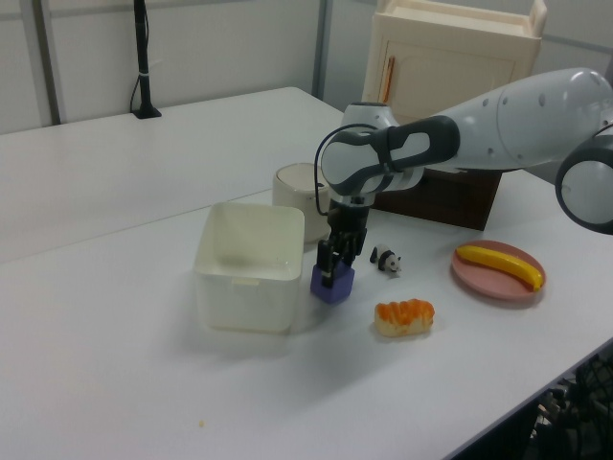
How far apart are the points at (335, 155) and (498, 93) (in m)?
0.257
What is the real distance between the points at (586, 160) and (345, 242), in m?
0.543
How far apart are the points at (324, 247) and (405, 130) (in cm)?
32.5
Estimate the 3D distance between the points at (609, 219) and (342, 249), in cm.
55.0
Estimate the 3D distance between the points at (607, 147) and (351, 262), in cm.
62.3
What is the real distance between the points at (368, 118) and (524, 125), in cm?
32.9
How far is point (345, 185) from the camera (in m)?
0.895
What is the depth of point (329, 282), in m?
1.108
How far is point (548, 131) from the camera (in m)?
0.676
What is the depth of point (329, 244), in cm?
105.3
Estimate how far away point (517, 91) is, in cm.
70.7
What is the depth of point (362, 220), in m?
1.065
